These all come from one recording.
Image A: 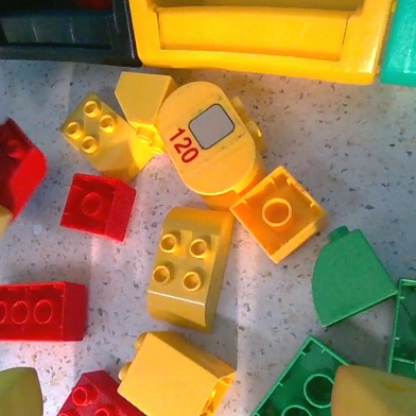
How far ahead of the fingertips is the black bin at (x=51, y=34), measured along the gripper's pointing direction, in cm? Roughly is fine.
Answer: About 21 cm.
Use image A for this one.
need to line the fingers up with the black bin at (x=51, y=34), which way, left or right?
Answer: Left.
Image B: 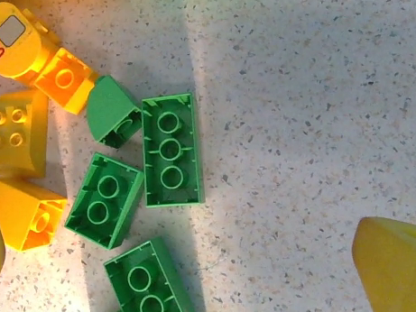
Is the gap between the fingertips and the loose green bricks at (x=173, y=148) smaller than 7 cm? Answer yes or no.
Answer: No.
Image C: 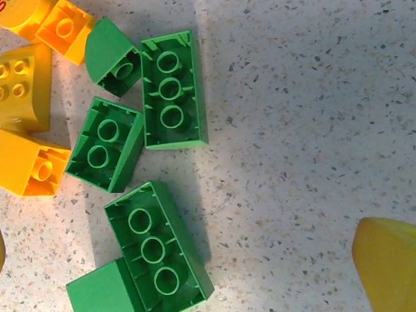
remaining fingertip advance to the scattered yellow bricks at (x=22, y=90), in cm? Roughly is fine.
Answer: About 14 cm.
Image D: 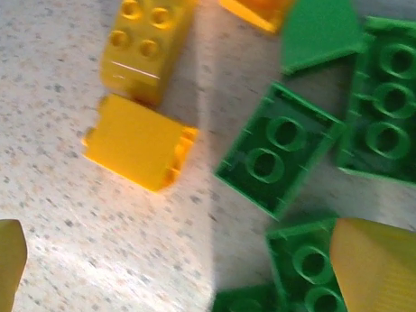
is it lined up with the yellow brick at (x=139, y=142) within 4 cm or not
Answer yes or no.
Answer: Yes.
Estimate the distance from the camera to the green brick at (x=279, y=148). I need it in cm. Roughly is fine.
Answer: About 15 cm.
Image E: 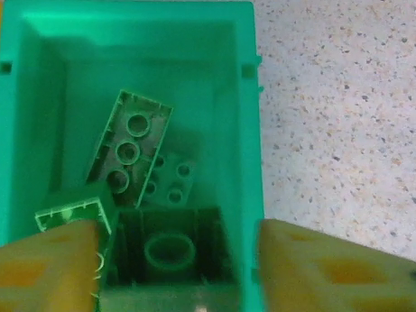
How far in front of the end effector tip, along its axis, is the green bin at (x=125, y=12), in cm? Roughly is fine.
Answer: About 10 cm.
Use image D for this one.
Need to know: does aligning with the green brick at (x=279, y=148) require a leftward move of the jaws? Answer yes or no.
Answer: No.
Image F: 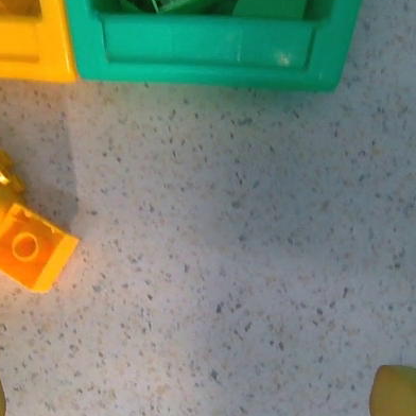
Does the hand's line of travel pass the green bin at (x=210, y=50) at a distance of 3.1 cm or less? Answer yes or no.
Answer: No.
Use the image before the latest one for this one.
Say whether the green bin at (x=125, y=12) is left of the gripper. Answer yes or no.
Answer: Yes.
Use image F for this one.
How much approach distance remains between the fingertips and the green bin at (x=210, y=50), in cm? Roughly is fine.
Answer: About 13 cm.
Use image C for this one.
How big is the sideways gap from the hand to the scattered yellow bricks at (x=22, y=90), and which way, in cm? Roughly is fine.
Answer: Left 10 cm.
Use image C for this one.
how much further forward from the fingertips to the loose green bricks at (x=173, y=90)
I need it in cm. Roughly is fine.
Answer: About 12 cm.
